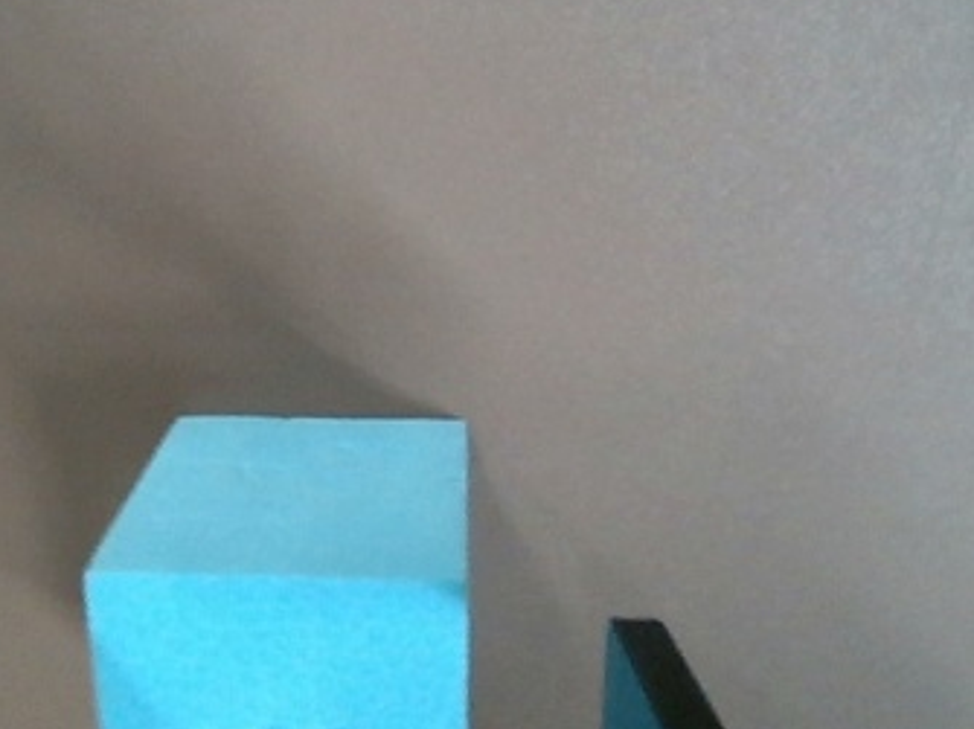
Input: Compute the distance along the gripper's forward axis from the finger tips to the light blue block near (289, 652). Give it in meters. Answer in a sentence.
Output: That'd be 0.005 m.
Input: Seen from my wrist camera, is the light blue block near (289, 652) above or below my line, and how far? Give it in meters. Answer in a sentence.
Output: Go 0.001 m up.
